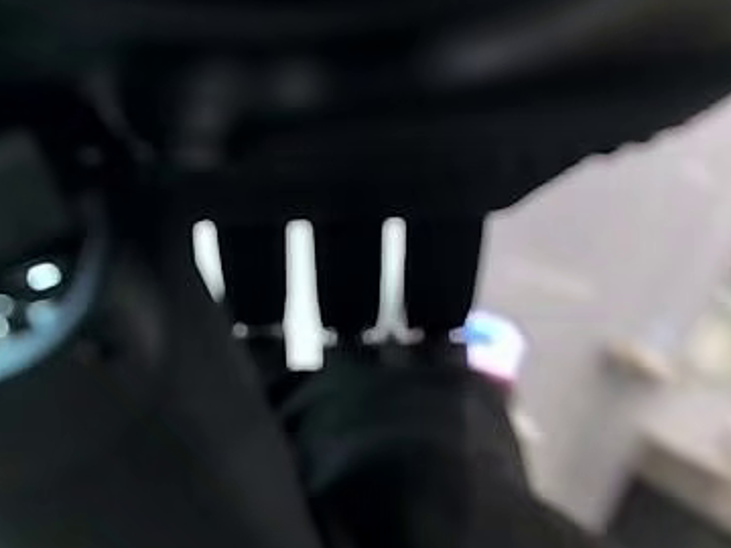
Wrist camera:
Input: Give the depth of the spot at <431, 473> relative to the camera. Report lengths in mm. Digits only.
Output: 89
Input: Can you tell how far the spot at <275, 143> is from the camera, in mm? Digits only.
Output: 66
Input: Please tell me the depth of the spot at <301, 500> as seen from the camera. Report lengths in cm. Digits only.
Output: 7.8
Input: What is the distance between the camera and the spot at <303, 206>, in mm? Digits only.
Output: 78
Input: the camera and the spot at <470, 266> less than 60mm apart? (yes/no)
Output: no
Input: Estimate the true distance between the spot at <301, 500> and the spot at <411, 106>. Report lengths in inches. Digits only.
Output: 2.0
